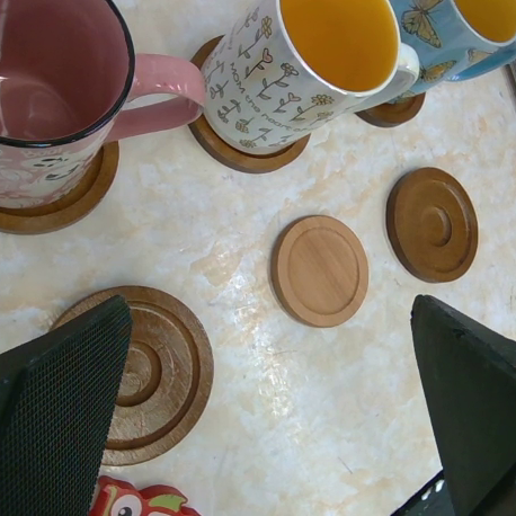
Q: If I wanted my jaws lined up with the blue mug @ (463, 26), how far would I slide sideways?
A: 13 cm right
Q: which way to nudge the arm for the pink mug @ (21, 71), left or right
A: left
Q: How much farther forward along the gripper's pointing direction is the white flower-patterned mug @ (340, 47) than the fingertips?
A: 22 cm
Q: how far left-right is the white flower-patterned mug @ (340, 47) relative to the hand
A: 5 cm right
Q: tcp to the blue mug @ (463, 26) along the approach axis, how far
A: 25 cm
